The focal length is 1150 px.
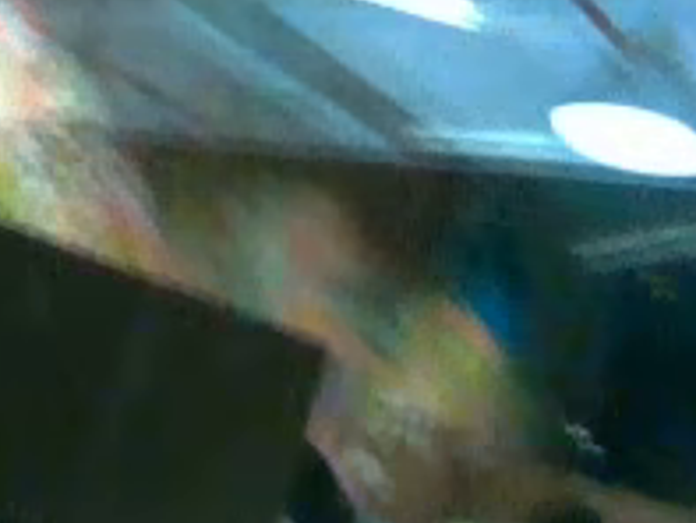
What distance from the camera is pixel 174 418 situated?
1427mm

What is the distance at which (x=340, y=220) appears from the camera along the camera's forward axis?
12.402 feet

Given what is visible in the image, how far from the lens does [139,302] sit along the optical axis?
1.35m

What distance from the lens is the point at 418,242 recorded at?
372.4 centimetres

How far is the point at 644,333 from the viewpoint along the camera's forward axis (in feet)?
11.14

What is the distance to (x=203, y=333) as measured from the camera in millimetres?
1452

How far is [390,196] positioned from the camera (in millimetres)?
3768

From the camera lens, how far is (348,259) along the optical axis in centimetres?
375.2
